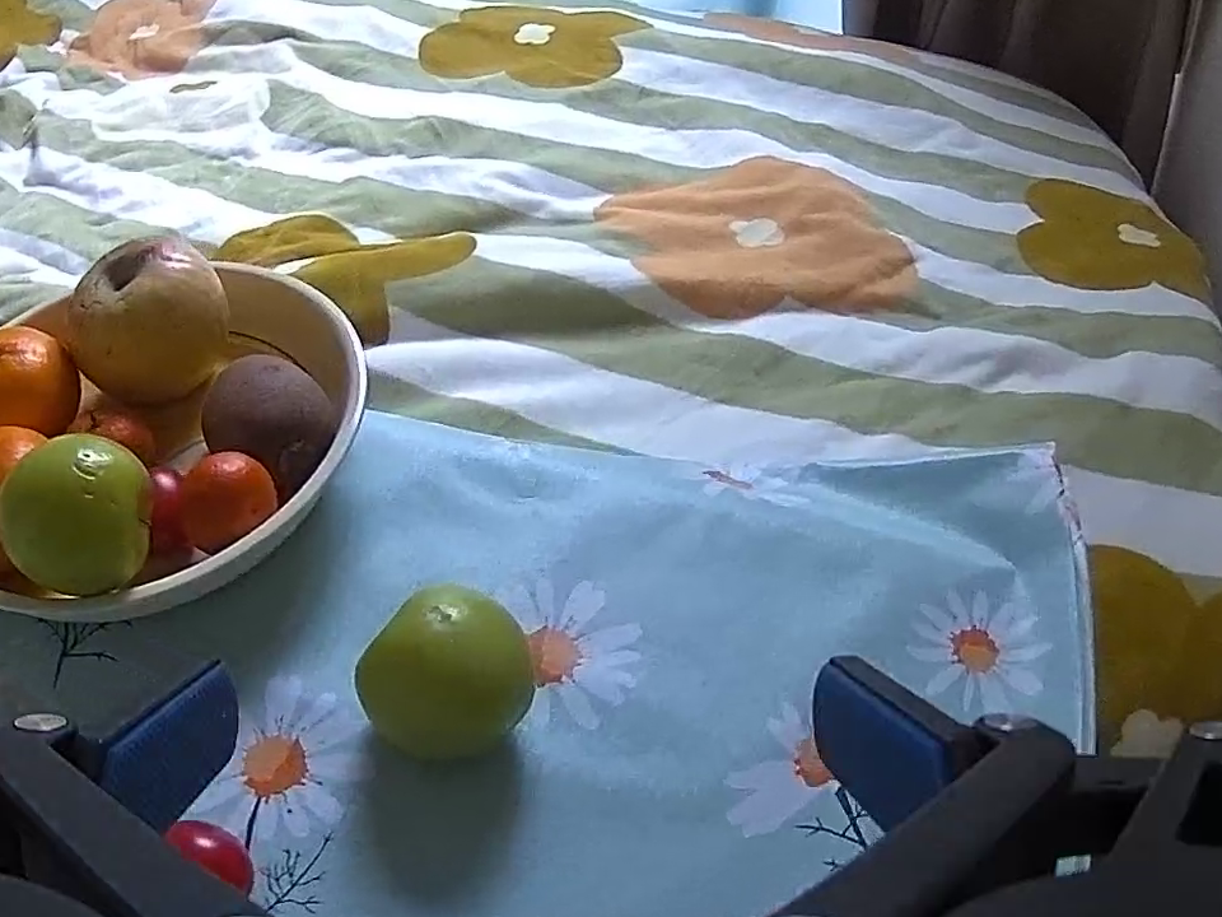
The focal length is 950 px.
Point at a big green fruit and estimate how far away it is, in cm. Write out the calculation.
Location: (446, 679)
Edges: (386, 625), (512, 728)
Apparent size = sqrt((512 - 386)^2 + (728 - 625)^2) = 163 px
Physical size ≈ 4.7 cm
Depth = focal length * physical size / apparent size = 950 * 4.7 / 163 = 27.4 cm
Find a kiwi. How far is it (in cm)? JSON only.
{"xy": [262, 409], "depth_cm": 34.2}
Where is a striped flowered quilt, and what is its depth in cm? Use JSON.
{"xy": [744, 247], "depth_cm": 78.4}
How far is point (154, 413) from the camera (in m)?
0.39
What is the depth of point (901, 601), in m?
0.32
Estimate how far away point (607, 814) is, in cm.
26.9
